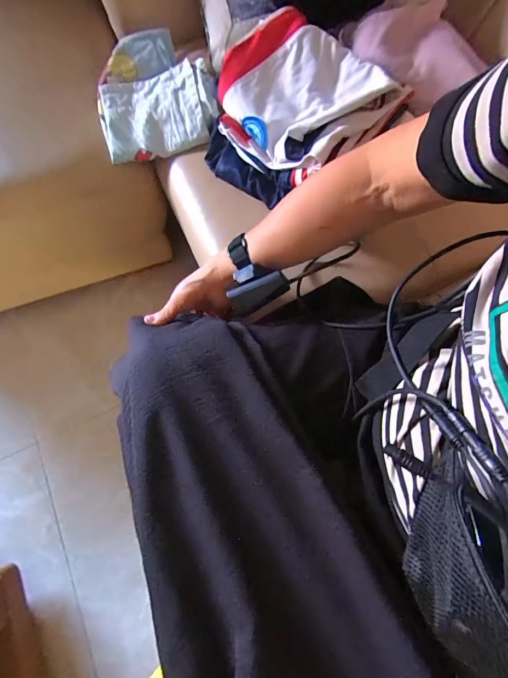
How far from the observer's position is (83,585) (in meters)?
0.708

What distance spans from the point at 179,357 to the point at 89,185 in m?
0.461

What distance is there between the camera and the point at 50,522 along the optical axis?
0.741 metres

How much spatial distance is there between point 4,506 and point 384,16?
116.7cm

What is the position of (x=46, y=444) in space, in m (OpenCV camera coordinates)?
(-0.498, 0.254, 0.804)

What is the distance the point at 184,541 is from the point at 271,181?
0.448 metres

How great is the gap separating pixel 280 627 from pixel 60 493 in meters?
0.684

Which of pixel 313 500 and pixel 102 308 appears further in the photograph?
pixel 102 308

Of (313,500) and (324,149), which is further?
(324,149)

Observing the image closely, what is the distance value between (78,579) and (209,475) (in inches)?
24.74

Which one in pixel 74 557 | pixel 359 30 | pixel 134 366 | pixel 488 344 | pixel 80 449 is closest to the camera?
pixel 488 344

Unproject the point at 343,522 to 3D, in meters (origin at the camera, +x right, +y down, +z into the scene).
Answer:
(0.083, 0.170, 0.311)

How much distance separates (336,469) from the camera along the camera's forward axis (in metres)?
0.331

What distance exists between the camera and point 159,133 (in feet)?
1.792

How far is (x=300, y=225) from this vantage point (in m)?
0.354

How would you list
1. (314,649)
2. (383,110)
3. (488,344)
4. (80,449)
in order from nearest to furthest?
(488,344), (314,649), (383,110), (80,449)

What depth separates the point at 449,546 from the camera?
0.256 meters

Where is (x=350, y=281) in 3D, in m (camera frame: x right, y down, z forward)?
(0.135, -0.081, 0.469)

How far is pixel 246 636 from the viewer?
0.276 m

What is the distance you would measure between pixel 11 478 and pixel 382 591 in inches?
33.11

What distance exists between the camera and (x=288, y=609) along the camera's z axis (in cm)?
28.5

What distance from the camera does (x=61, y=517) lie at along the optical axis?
0.748 metres

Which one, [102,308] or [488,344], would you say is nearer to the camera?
[488,344]
